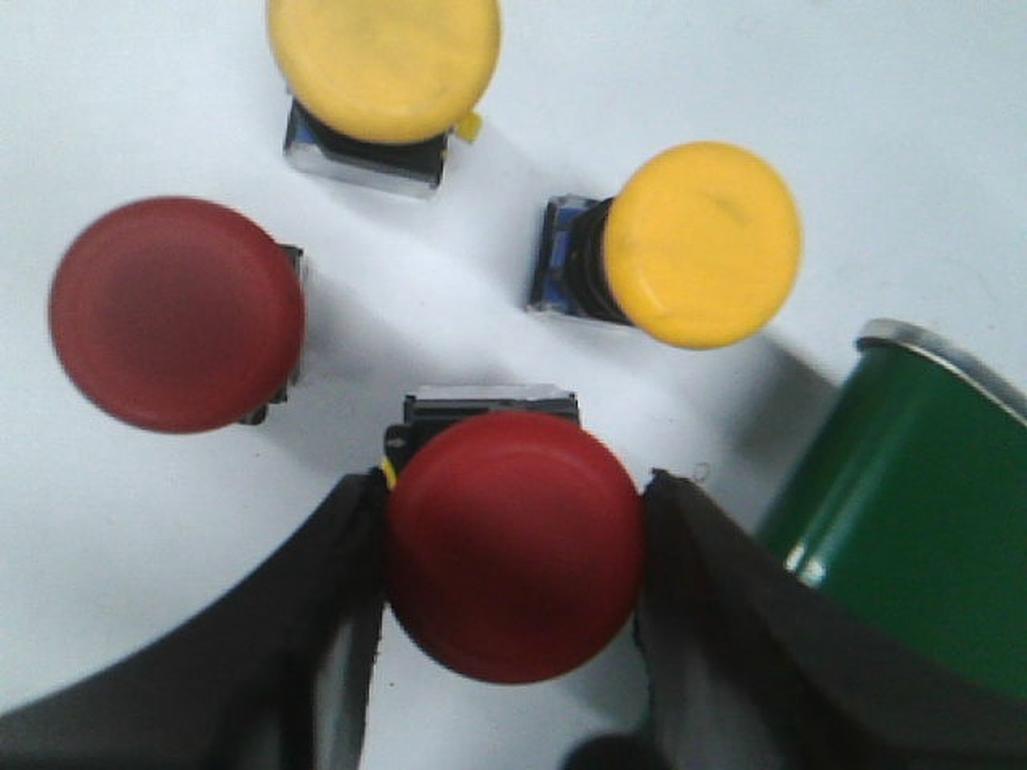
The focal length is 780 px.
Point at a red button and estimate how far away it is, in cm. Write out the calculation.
Location: (180, 316)
Edge pixels: (177, 198), (177, 432)
Apparent size = 432 − 198 = 234 px
True size ≈ 3.8 cm
Depth = focal length × true size ÷ apparent size = 780 × 3.8 ÷ 234 = 12.7 cm
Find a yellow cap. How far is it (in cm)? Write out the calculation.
Location: (387, 71)
Edge pixels: (283, 71), (491, 71)
Apparent size = 491 − 283 = 208 px
True size ≈ 3.5 cm
Depth = focal length × true size ÷ apparent size = 780 × 3.5 ÷ 208 = 13.1 cm
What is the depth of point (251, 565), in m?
0.20
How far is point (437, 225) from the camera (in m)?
0.21
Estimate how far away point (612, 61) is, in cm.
21.9
